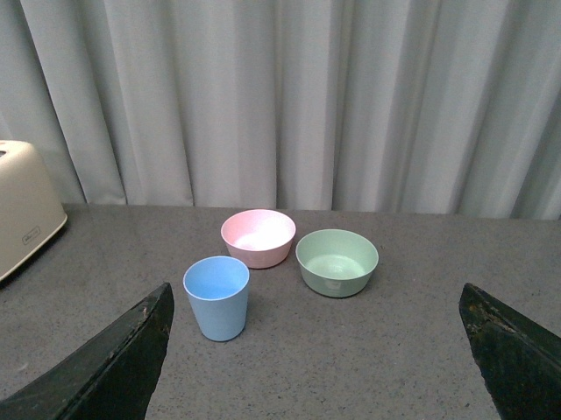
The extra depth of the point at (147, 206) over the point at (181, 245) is 11 centimetres.
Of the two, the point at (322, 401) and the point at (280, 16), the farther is the point at (280, 16).
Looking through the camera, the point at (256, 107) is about 59 centimetres away.
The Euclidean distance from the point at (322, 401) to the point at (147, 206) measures 51 centimetres.
